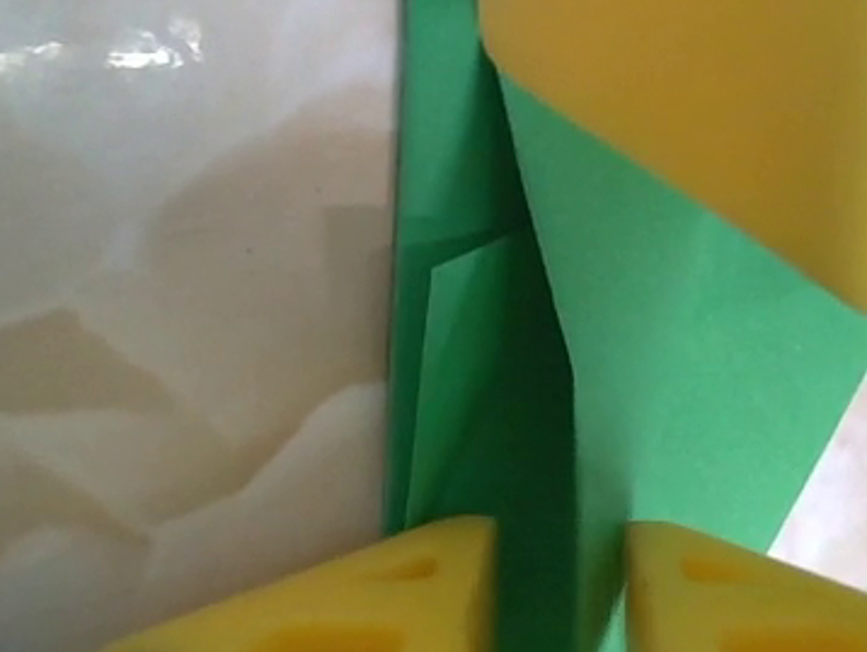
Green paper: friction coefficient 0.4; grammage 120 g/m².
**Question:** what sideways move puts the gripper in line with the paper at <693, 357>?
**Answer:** 1.5 cm right

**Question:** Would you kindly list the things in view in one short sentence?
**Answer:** I can see folded green paper, a plain orange-yellow sheet-like item, a pale glossy surface with beige patterns, and two yellow gripper fingers.

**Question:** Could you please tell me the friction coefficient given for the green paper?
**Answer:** The friction coefficient given for the green paper is 0.4.

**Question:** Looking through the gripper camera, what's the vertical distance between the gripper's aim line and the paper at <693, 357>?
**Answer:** 0.7 cm up

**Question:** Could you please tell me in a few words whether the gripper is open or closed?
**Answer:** It is partly open.

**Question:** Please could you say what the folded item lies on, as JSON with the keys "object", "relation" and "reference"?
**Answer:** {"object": "folded green paper", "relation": "on", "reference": "pale patterned surface"}

